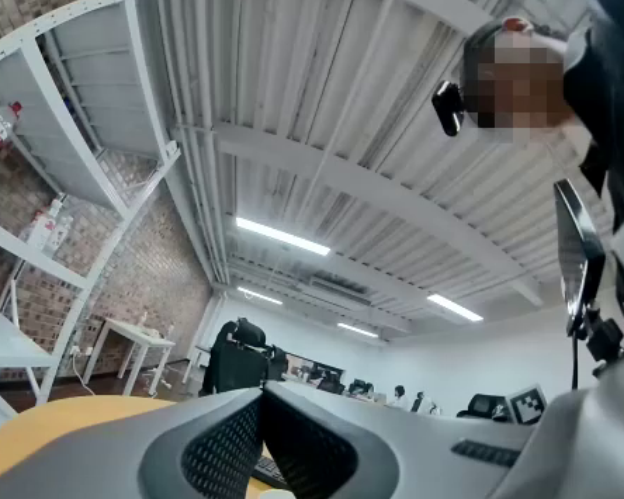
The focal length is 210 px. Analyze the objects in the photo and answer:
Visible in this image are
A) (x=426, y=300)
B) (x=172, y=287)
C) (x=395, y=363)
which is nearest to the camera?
(x=172, y=287)

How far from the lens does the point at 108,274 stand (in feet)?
4.339

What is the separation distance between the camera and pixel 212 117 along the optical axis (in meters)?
1.814

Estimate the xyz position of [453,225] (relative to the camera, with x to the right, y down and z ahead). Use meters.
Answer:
(1.487, -0.283, 2.161)

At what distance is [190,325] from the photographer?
3878 millimetres

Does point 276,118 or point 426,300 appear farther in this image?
point 426,300

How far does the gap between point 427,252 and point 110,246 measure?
3334 mm

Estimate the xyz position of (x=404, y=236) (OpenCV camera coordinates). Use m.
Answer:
(1.187, -0.179, 2.770)

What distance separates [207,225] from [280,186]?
1.182 metres

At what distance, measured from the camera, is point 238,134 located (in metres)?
1.815

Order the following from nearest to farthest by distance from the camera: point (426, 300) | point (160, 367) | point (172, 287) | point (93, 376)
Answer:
point (93, 376) → point (160, 367) → point (172, 287) → point (426, 300)

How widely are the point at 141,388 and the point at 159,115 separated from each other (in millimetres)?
2925

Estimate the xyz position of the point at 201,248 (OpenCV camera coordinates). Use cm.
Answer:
(-185.4, -6.7, 329.3)

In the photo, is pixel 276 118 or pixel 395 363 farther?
pixel 395 363

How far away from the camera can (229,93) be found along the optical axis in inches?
64.24

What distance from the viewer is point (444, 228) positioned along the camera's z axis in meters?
2.125

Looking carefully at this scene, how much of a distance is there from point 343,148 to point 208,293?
13.604 ft

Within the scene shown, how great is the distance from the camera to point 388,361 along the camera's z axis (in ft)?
14.883

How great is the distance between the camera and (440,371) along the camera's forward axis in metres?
3.490

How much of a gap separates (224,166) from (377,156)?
1679 millimetres

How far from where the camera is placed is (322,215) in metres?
2.817

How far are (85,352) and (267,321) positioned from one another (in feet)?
11.330

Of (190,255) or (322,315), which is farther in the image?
(322,315)
